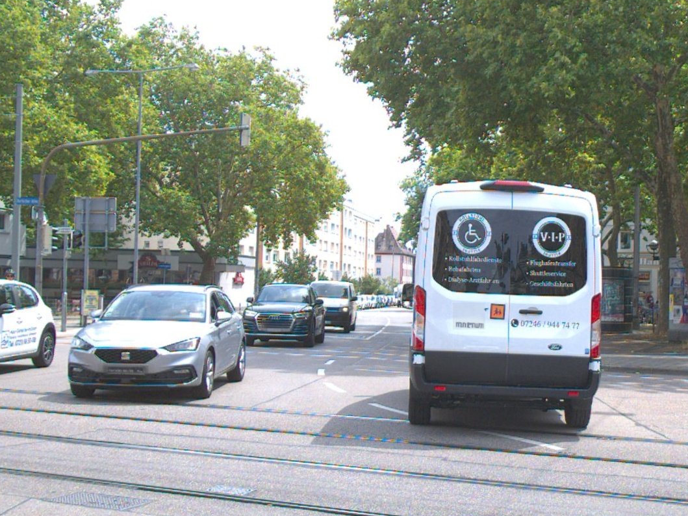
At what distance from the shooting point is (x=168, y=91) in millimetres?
70380

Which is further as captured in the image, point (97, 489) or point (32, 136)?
point (32, 136)

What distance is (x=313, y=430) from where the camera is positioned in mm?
11026

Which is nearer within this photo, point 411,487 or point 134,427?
point 411,487

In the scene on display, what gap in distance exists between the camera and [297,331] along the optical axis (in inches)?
1097

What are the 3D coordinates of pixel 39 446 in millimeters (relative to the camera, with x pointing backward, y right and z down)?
(-9979, -2780, 1653)

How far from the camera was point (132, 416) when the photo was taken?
1221 cm

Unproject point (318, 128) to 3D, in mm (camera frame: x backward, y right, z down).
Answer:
(-68684, -1625, -8005)

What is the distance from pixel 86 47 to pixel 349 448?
44.7 m

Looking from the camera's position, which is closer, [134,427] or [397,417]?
[134,427]

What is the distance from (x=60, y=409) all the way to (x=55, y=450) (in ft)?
10.8

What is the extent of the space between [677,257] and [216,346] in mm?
28281

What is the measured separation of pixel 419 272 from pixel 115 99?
45.0 metres

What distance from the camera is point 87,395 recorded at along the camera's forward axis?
14377 mm

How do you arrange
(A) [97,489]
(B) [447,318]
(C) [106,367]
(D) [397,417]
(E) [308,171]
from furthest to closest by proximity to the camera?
(E) [308,171], (C) [106,367], (D) [397,417], (B) [447,318], (A) [97,489]

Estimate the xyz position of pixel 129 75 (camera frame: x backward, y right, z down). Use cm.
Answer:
(-5241, -1033, -843)

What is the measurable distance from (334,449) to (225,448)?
996 mm

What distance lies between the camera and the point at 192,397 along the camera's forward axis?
567 inches

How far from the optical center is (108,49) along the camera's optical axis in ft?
173

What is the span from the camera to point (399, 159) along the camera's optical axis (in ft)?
141

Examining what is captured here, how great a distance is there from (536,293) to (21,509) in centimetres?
513

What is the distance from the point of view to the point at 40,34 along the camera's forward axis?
4491 cm

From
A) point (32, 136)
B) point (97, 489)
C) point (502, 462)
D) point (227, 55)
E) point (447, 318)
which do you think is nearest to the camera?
point (97, 489)
